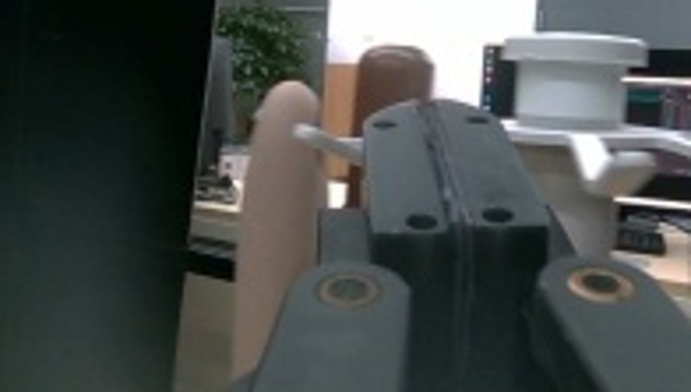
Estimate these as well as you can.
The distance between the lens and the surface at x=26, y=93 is 5 feet.
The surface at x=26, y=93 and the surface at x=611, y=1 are 11 feet apart.
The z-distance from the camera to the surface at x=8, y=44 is 5 feet.
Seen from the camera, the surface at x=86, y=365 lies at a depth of 5 feet.
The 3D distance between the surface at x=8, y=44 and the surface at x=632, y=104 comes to 4 feet.
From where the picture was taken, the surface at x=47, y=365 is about 5 feet away.
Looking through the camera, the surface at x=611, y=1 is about 13 feet away.
